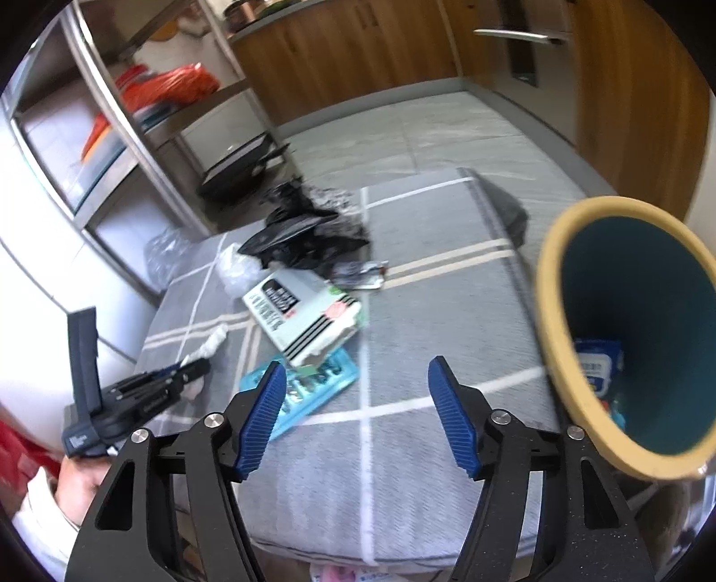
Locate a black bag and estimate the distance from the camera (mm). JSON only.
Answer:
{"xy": [304, 233], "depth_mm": 250}

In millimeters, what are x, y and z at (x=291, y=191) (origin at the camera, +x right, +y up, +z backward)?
(-68, 105, -258)

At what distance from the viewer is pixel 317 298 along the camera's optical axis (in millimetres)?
235

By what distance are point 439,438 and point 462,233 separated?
190 mm

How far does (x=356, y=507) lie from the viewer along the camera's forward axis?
5.73 inches

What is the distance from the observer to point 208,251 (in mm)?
417

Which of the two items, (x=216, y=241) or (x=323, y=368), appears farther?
(x=216, y=241)

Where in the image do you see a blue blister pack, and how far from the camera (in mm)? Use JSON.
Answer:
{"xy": [309, 390], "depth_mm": 204}

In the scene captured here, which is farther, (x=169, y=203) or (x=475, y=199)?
(x=169, y=203)

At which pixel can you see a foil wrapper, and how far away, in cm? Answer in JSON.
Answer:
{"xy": [363, 273], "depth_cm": 26.0}

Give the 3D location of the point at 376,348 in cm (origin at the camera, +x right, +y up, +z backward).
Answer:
(1.4, -4.2, -21.7)

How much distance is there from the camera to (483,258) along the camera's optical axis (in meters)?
0.229

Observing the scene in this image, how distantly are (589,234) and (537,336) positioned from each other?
0.417 ft

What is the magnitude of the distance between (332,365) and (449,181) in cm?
25.8

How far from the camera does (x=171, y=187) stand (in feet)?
1.186

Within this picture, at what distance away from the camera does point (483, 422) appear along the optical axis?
0.242 feet

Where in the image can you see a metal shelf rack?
(134, 148)

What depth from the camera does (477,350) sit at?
186mm

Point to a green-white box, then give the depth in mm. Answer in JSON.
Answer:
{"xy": [304, 314], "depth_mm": 228}

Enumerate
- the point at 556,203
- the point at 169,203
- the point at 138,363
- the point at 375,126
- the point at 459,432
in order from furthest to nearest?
the point at 375,126 > the point at 556,203 > the point at 169,203 > the point at 138,363 > the point at 459,432

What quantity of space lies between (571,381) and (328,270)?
23.2 cm

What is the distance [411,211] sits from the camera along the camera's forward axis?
301 mm
